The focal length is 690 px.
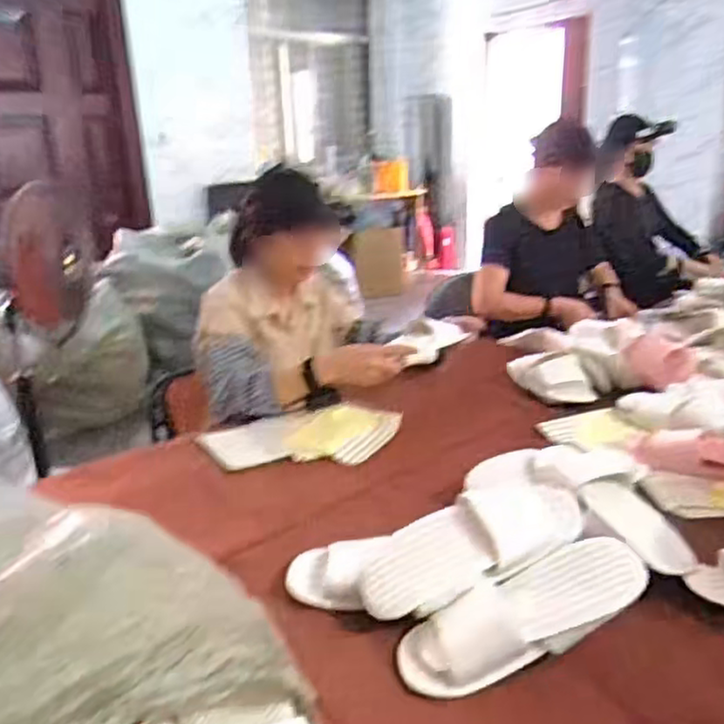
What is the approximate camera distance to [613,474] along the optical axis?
3.026 ft

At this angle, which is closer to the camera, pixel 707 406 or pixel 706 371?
pixel 707 406

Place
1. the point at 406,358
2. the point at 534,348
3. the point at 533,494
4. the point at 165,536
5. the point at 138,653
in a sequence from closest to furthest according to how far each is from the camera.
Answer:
the point at 138,653 → the point at 165,536 → the point at 533,494 → the point at 406,358 → the point at 534,348

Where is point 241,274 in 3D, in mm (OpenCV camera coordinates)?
(-260, -189, 1483)

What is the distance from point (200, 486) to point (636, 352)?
0.93 metres

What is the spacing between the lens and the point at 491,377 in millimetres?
1417

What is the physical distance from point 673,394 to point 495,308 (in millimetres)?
952

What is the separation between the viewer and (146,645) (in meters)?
0.54

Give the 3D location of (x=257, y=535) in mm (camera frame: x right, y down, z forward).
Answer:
(-150, 249, 991)

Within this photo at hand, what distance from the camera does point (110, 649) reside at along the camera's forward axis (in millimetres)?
517

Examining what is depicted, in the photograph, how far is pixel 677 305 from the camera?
7.367 feet

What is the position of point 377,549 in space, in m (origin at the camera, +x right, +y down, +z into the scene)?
(0.017, 0.215, 0.789)

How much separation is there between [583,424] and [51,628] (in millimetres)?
932

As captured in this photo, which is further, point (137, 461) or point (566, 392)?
point (566, 392)

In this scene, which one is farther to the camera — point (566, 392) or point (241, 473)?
point (566, 392)

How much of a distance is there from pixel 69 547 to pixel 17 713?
0.553 feet

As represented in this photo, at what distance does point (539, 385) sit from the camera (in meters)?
1.37

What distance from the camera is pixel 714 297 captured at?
2.09m

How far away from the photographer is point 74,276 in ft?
7.08

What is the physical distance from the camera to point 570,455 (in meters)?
1.01

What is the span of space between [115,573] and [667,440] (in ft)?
2.80

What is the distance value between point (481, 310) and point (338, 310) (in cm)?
64.4

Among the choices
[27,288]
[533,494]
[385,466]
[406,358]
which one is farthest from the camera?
[27,288]
